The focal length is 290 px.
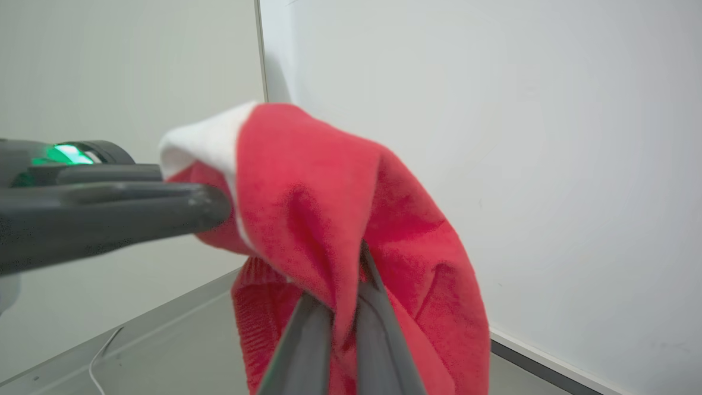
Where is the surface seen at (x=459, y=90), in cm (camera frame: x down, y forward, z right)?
(-22.3, 62.8, 22.6)

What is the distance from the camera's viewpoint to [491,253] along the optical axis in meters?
0.655

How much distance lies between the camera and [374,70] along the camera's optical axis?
776 mm

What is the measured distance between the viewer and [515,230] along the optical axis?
60.5 cm

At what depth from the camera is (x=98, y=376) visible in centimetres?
67.4

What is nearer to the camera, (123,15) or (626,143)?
(626,143)

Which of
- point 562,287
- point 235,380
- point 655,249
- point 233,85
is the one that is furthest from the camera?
point 233,85

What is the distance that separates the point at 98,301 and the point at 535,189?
1024mm

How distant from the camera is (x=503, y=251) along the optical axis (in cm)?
63.4

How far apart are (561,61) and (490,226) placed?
13.04 inches

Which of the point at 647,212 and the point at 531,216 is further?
the point at 531,216

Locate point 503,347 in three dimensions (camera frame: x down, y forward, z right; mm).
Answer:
(371, 678, 378)

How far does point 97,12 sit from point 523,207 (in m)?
0.950

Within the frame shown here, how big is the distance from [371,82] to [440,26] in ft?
0.714

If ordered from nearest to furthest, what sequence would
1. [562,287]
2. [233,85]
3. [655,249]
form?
1. [655,249]
2. [562,287]
3. [233,85]

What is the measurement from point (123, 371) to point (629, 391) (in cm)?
117.3

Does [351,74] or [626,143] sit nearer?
[626,143]

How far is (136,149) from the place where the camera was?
679mm

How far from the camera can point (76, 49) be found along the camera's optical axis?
1.847 feet

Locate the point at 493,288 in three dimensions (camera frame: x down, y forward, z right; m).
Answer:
(0.218, 0.672, 0.339)

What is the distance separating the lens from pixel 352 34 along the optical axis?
2.615 ft

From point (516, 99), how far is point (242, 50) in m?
0.701

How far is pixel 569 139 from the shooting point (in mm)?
505
